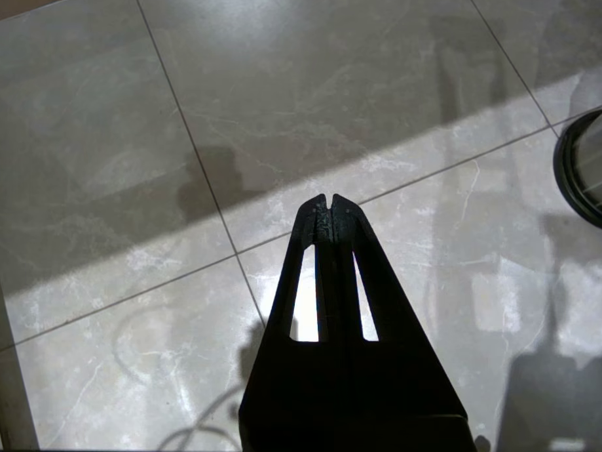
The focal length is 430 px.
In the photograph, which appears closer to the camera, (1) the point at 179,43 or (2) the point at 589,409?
(2) the point at 589,409

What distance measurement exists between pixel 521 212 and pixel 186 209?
1.891 ft

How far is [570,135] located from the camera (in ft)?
2.487

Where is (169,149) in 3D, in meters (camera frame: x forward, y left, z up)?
(0.762, 0.236, 0.135)

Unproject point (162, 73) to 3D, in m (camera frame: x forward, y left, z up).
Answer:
(0.810, 0.265, 0.289)

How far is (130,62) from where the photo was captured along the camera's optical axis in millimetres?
815

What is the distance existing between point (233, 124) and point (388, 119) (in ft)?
0.933

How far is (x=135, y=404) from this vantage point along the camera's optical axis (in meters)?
0.638

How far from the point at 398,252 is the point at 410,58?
38.7cm

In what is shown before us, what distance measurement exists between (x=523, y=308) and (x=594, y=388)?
6.09 inches

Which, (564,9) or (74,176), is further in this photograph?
(564,9)

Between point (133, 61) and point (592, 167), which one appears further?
point (133, 61)

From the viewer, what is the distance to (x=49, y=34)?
83.2cm

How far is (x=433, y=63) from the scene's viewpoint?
2.717 ft

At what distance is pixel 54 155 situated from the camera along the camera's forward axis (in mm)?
753

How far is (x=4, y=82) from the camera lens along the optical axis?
79.6 cm

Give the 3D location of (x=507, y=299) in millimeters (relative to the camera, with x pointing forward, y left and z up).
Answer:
(699, -335, -120)

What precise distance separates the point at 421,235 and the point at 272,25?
50.4 centimetres

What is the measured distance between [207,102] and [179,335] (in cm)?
42.2

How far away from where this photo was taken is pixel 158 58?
82.0 centimetres

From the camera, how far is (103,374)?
649 mm
